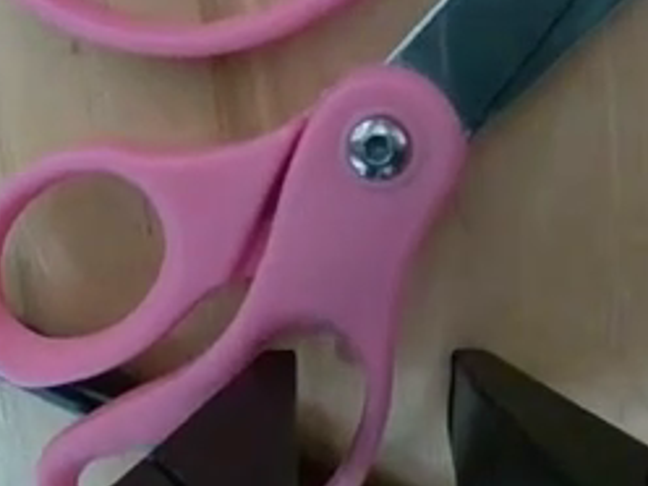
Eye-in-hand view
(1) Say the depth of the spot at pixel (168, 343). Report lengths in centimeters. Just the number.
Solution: 11.5
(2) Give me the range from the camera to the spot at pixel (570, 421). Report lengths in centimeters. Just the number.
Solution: 8.3
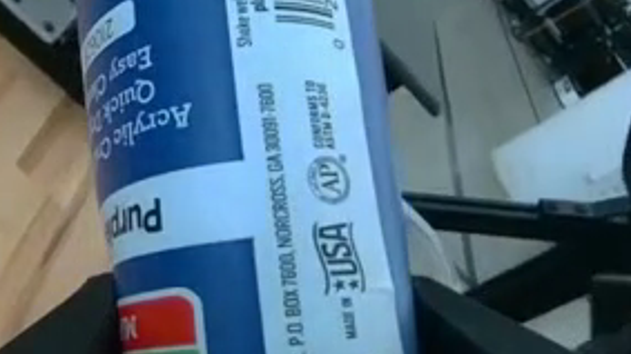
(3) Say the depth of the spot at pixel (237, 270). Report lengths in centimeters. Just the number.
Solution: 8.5
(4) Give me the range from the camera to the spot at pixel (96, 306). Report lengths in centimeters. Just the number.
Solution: 9.0
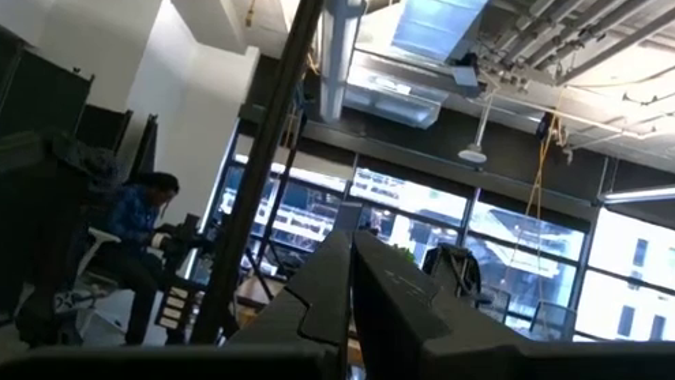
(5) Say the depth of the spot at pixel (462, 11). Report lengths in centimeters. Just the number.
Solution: 247.1
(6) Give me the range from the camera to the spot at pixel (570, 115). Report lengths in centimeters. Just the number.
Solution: 418.1
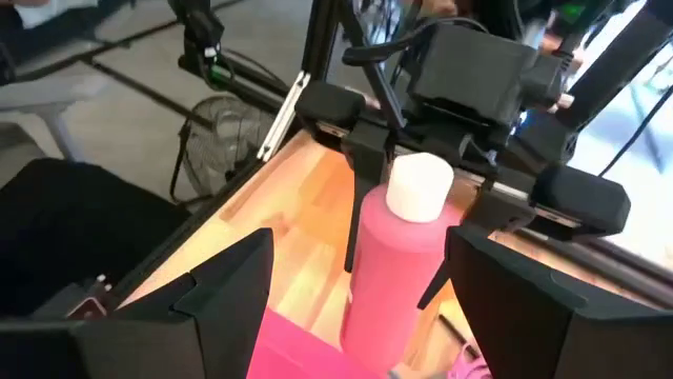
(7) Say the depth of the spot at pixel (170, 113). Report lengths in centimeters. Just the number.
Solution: 178.4
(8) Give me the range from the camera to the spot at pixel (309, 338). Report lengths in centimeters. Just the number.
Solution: 32.1
